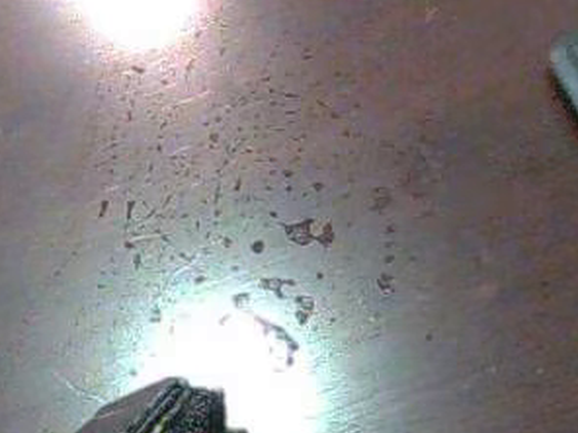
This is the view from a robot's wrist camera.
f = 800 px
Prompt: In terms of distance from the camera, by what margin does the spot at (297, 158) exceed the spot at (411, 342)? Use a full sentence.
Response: Relative to the camera, the spot at (297, 158) is deeper than the spot at (411, 342) by 25 mm.

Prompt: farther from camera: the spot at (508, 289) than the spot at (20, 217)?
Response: No.

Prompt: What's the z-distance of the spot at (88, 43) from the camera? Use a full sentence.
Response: Seen from the camera, the spot at (88, 43) lies at a depth of 169 mm.

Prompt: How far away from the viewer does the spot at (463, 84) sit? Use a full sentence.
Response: The camera sees the spot at (463, 84) at a depth of 147 mm.

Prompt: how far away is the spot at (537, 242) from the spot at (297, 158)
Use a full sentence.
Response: distance from the spot at (297, 158) to the spot at (537, 242) is roughly 44 mm

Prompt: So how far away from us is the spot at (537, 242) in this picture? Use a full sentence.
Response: From the lens, the spot at (537, 242) is about 125 mm away.

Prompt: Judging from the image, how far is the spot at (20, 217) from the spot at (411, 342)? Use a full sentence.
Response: Going straight from the spot at (20, 217) to the spot at (411, 342) covers 74 mm.

